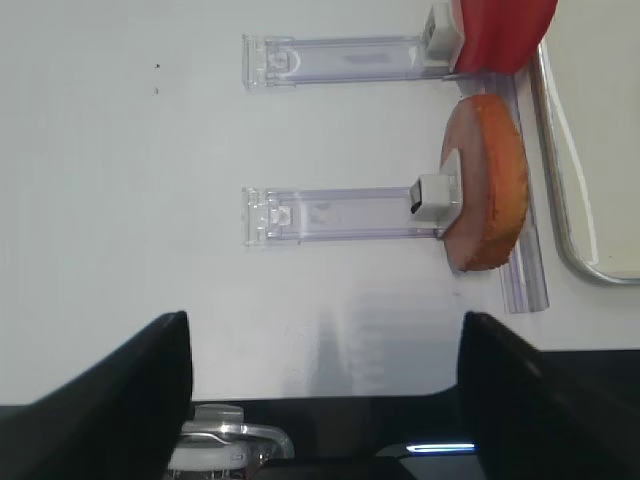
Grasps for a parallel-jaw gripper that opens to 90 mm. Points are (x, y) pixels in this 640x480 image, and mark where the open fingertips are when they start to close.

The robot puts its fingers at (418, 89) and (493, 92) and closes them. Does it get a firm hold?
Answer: No

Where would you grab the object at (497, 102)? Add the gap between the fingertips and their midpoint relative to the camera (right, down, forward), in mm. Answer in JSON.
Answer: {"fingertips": [[415, 128], [561, 228]], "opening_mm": 89, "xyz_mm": [85, -21, 255]}

